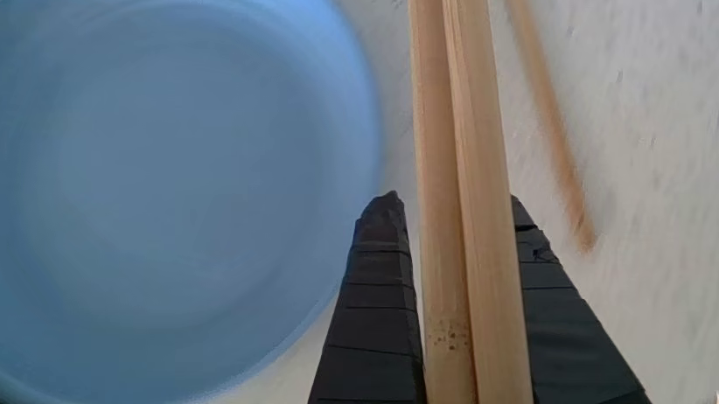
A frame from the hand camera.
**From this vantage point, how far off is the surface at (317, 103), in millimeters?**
Roughly 247 mm.

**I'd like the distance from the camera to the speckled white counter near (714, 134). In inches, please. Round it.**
Roughly 9 in.

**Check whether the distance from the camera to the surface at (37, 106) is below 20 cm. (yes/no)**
No.

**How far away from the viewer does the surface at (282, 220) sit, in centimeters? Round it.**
Roughly 24 cm.

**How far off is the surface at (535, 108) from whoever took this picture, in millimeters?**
Roughly 241 mm.

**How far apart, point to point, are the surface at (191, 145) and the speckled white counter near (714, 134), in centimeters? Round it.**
Roughly 22 cm.

